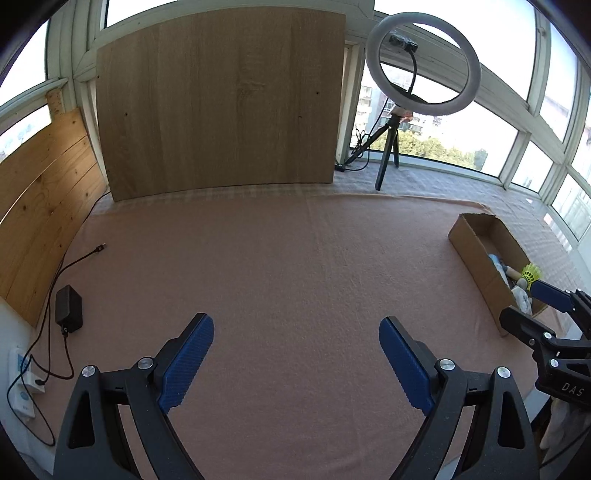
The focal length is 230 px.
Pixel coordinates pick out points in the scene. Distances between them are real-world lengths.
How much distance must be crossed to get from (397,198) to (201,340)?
1.696 feet

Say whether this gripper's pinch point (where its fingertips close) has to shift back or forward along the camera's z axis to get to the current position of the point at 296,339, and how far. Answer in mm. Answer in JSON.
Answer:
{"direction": "forward", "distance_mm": 134}

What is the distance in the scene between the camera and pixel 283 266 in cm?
33.9

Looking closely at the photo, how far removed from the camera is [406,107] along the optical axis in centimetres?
40.3

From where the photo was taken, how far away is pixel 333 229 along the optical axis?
40.1cm

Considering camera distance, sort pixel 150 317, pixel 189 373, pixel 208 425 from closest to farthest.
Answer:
pixel 189 373 < pixel 208 425 < pixel 150 317

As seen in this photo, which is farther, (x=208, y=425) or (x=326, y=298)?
(x=326, y=298)

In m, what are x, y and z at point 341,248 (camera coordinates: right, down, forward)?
(0.072, -0.006, 0.370)

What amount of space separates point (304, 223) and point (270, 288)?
0.148 metres

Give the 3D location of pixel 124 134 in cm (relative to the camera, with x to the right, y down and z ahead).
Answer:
(-38.0, -26.0, 34.3)

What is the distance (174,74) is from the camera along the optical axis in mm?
299

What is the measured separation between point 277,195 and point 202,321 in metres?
0.393

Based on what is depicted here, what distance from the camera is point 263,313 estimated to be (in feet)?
0.933

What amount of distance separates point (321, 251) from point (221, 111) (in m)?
0.336

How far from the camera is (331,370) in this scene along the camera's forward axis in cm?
23.9

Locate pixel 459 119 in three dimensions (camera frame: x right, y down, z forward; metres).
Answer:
(0.584, -0.475, 0.558)

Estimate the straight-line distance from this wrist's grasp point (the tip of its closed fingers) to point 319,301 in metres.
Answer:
0.177

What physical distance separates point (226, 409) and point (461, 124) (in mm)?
1003

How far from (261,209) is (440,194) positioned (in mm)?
507

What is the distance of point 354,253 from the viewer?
36.5 centimetres

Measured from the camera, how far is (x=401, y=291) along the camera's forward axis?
12.58 inches

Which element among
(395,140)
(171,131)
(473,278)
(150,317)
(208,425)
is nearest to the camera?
(208,425)

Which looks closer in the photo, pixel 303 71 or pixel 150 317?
pixel 150 317

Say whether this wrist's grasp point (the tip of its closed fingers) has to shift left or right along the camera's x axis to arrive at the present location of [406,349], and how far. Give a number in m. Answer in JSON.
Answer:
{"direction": "right", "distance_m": 0.045}

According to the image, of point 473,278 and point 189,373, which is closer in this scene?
point 189,373

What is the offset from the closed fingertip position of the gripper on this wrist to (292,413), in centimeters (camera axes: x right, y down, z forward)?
(-0.4, 14.1, 7.2)

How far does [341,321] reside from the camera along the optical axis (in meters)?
0.284
